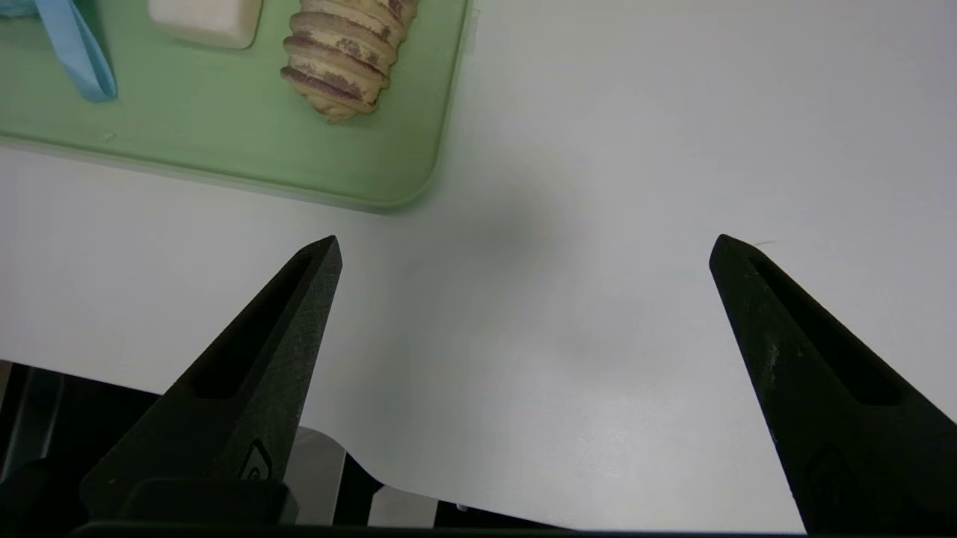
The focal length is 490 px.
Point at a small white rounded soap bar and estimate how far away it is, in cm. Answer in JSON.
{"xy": [214, 23], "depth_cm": 29.3}
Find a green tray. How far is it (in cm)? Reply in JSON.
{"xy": [207, 114], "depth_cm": 31.8}
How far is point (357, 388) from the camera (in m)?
0.303
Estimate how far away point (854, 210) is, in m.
0.289
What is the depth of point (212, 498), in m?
0.055
